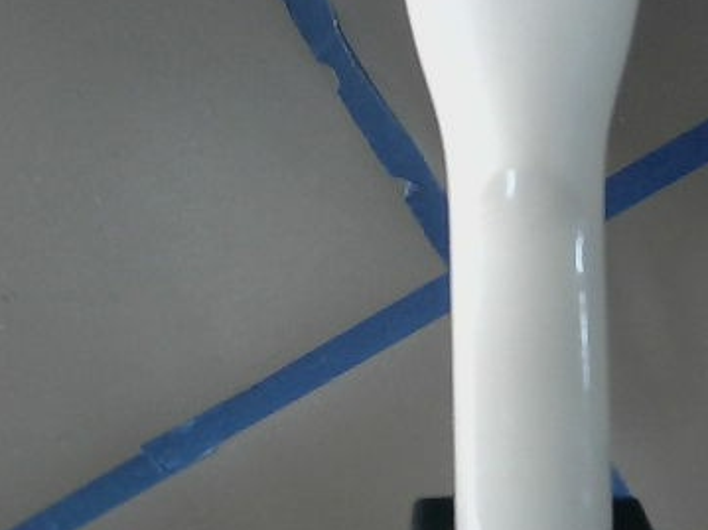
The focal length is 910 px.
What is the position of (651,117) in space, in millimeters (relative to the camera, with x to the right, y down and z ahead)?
(74, -37, 219)

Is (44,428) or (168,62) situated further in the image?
(44,428)

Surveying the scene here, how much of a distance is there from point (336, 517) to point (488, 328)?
150 mm

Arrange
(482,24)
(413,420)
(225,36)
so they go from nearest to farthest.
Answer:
1. (482,24)
2. (225,36)
3. (413,420)

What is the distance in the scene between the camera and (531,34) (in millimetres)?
117

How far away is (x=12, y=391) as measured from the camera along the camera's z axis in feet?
0.845

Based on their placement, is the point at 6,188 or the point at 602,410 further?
the point at 6,188

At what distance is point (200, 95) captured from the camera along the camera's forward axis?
0.226 meters

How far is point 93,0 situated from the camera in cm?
22.1

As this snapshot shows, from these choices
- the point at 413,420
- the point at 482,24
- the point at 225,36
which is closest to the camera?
the point at 482,24

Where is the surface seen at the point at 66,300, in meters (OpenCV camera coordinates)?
(-0.074, 0.009, 0.248)

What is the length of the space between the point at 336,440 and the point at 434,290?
51 millimetres

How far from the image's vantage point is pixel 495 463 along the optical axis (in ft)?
0.411

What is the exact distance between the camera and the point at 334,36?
217mm

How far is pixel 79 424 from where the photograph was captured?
259 millimetres

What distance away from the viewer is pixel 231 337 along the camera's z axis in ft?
0.810

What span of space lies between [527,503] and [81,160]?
0.509 ft

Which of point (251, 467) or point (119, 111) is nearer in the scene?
point (119, 111)

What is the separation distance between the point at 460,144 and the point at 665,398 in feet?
0.470

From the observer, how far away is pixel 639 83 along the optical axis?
21.7 cm

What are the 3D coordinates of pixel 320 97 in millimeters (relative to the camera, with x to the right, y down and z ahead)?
(-8, -41, 222)

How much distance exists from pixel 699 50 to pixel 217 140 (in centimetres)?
12.1

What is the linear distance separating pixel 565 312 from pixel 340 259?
0.387 ft
